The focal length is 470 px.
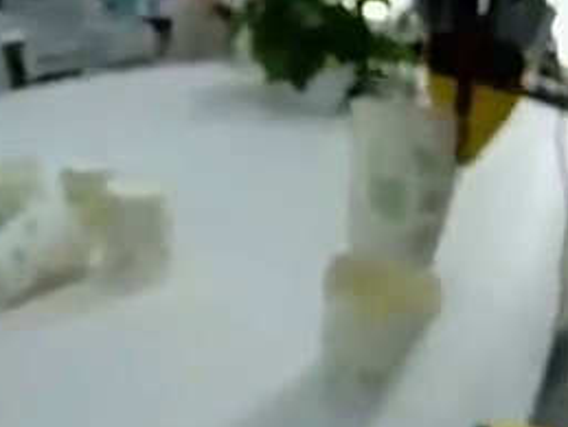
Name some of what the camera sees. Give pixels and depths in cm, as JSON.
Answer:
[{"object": "white tabletop", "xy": [99, 425], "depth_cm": 24.6}, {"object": "standing cup", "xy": [373, 312], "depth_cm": 24.7}]

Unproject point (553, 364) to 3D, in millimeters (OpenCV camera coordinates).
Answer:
(253, 129, 360)

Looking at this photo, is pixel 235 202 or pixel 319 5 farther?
pixel 319 5

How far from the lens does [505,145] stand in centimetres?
99.1

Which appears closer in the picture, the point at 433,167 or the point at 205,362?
the point at 433,167

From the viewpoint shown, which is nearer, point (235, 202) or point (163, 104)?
point (235, 202)

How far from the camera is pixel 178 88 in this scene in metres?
1.099

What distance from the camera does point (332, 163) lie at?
0.714 meters

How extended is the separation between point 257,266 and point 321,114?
0.607 m

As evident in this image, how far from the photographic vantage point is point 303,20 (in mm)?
826

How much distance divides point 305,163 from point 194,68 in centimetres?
82.9

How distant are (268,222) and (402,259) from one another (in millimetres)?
275

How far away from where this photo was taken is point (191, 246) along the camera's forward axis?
17.64 inches

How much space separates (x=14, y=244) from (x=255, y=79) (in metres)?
0.999

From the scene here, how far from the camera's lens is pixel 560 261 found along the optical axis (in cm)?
51.8

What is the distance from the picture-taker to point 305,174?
25.73 inches

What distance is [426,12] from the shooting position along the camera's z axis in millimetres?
224

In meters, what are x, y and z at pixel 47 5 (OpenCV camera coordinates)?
(-1.572, -1.493, 2.722)
